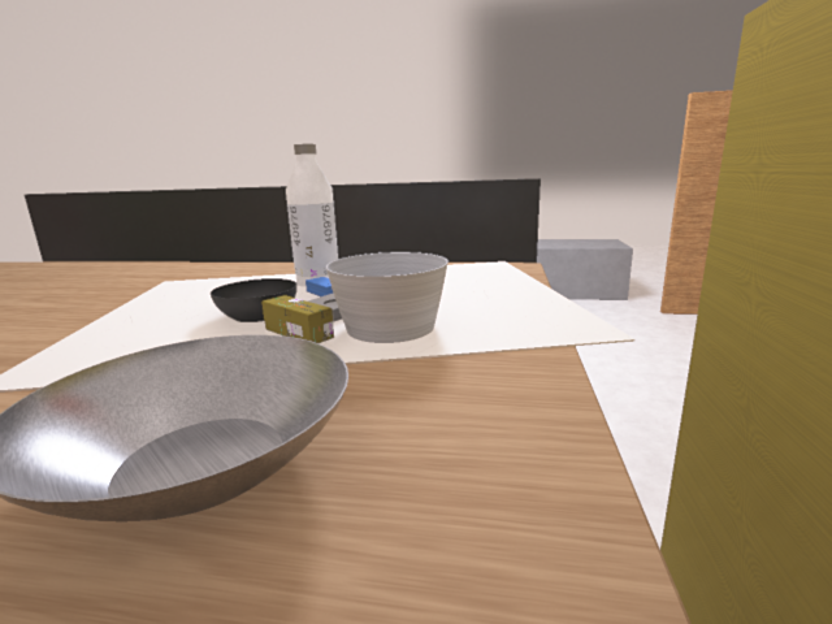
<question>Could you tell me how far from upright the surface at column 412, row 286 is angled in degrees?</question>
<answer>11</answer>
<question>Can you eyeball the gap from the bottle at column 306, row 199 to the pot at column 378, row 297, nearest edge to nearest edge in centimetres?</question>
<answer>16</answer>
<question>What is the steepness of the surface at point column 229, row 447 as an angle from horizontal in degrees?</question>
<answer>0</answer>
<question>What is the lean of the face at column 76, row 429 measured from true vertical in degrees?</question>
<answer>45</answer>
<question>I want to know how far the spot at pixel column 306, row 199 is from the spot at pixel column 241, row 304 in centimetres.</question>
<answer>20</answer>
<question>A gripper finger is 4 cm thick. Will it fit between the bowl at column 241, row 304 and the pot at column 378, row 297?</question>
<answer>yes</answer>
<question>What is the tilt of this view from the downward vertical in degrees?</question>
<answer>73</answer>
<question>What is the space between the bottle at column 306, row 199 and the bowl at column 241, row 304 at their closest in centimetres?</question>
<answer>9</answer>
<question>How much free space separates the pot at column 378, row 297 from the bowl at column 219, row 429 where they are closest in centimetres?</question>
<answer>10</answer>
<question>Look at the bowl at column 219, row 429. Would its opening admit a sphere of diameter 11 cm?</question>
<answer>yes</answer>
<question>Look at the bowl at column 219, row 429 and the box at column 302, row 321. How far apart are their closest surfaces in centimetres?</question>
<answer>9</answer>
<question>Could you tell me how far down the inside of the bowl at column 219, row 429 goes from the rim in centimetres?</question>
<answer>4</answer>
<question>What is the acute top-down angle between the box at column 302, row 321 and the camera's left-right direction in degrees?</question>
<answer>41</answer>
